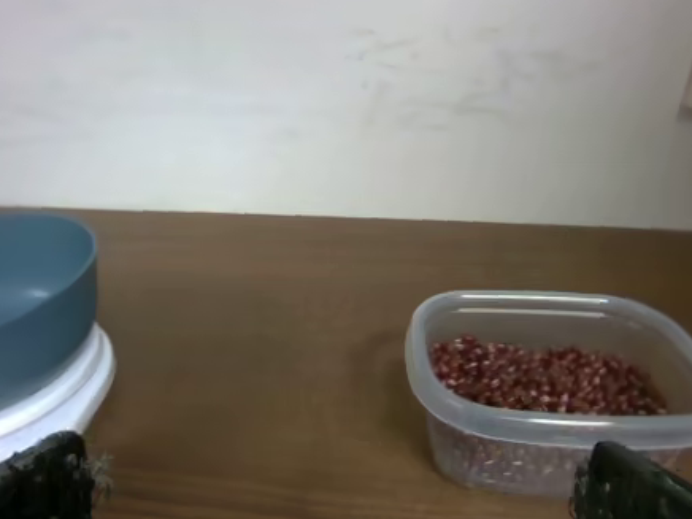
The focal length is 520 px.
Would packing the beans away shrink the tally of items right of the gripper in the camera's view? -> yes
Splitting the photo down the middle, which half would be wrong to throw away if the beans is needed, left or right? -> right
